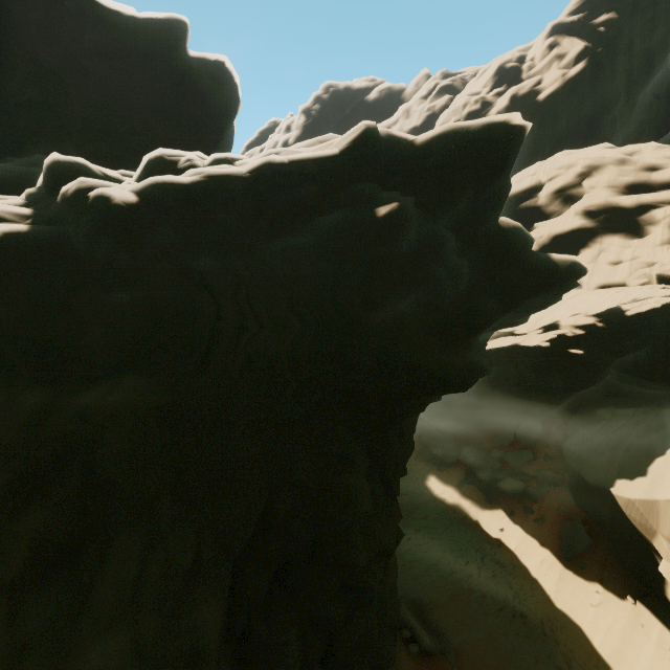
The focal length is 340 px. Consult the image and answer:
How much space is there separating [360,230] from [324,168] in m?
2.82

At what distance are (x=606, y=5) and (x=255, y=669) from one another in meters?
68.8

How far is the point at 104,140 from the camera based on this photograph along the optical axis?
29188mm

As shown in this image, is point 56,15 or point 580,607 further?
point 56,15

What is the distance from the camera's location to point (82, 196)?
7852 mm

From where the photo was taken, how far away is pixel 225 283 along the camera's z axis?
9289mm

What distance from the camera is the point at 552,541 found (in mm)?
17406

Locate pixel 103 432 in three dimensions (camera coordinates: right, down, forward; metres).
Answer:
(-5.09, 2.15, 7.35)

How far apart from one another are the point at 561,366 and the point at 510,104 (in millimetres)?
41136

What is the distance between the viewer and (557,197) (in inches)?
1122

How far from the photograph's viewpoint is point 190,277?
901 cm

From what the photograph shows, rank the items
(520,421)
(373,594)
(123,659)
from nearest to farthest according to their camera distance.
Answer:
(123,659) → (373,594) → (520,421)

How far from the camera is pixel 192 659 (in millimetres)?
5887

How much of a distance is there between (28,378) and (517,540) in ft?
74.3

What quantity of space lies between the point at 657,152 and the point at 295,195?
32750mm

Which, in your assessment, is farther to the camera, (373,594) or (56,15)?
(56,15)

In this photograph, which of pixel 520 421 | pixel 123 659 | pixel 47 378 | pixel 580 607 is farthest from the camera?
pixel 520 421

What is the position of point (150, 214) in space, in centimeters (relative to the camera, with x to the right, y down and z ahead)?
(-425, -278, 771)

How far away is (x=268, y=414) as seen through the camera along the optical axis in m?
8.68

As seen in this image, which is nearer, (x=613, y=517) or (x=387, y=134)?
(x=387, y=134)

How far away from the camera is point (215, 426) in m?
8.52

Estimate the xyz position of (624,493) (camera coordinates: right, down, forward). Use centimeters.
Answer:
(1177, 645, 1362)

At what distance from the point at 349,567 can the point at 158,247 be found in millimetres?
9107
